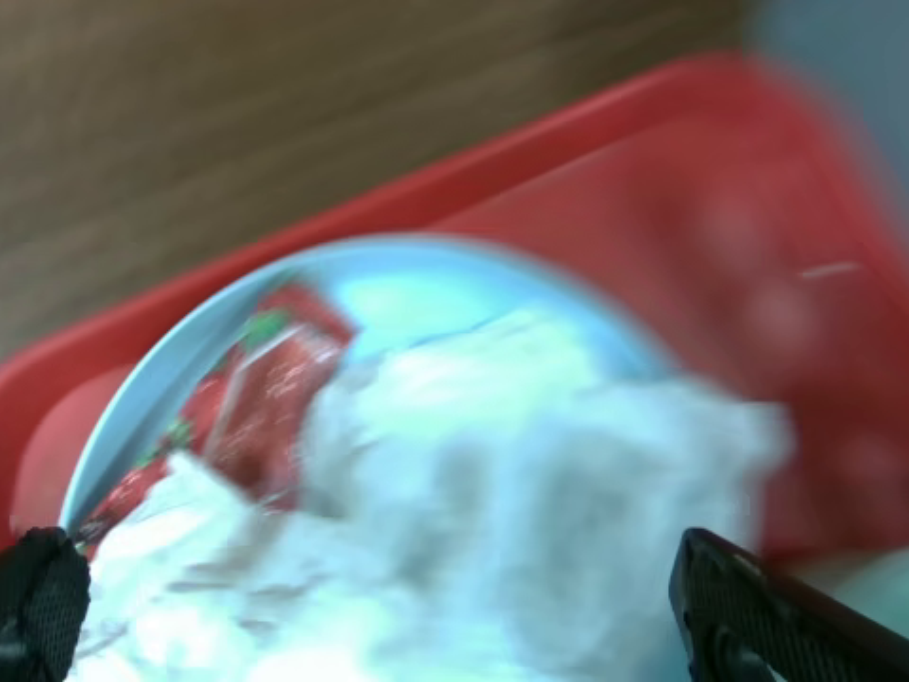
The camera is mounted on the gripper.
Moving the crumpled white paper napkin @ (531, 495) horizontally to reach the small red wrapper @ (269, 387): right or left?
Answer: left
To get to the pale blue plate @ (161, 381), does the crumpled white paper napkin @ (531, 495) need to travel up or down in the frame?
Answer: up
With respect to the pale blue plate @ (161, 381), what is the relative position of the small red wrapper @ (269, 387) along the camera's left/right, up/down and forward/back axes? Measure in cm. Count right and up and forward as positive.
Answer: [+3, +0, +0]
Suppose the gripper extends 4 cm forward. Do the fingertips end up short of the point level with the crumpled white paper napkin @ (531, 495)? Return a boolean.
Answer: True
